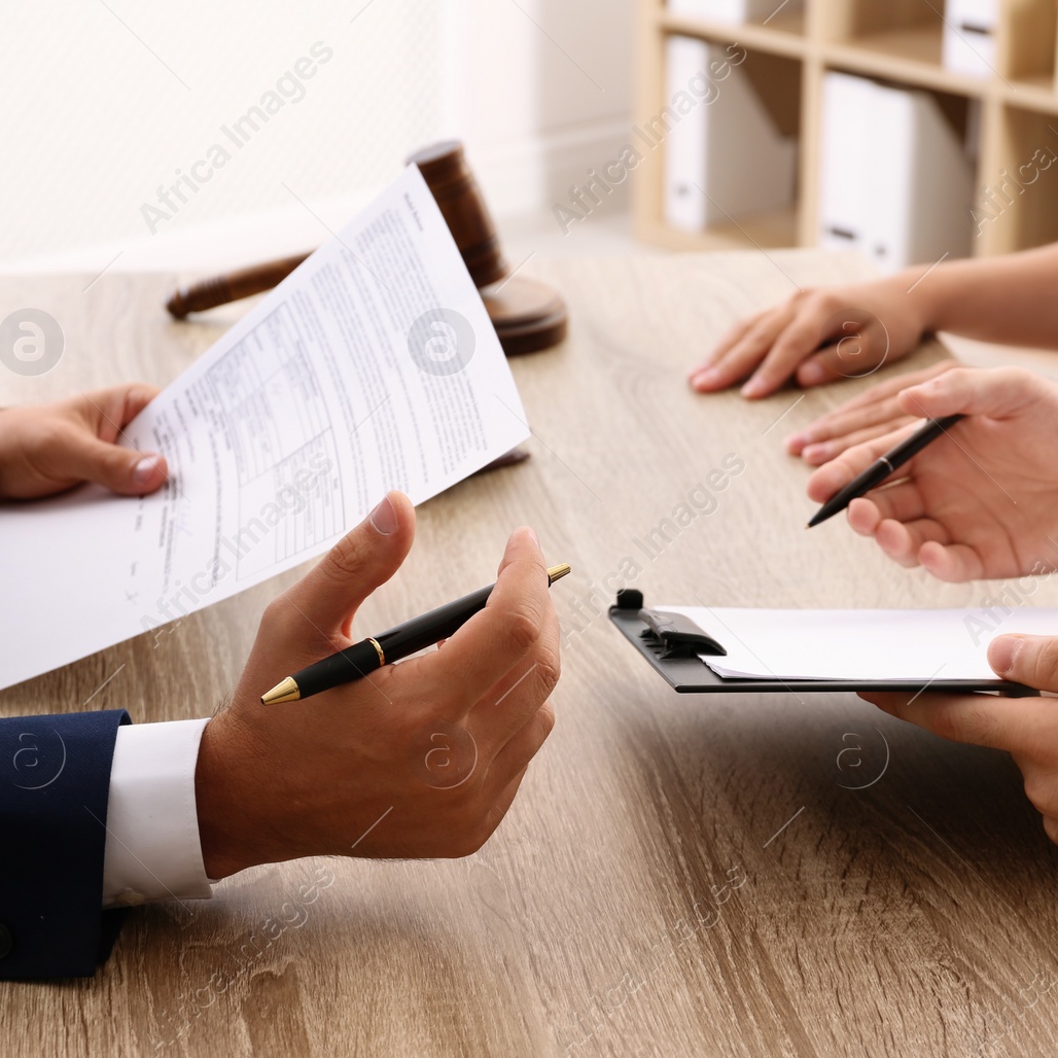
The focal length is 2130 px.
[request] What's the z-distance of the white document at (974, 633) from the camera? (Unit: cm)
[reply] 82.0 centimeters.
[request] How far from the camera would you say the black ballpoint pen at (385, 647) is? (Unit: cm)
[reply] 71.2 centimeters.
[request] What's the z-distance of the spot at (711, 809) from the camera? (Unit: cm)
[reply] 76.1 centimeters.
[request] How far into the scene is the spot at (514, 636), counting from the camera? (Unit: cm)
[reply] 70.1 centimeters.
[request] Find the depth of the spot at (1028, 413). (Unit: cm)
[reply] 92.7 centimeters.
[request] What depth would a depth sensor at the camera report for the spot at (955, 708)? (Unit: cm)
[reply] 76.0 centimeters.
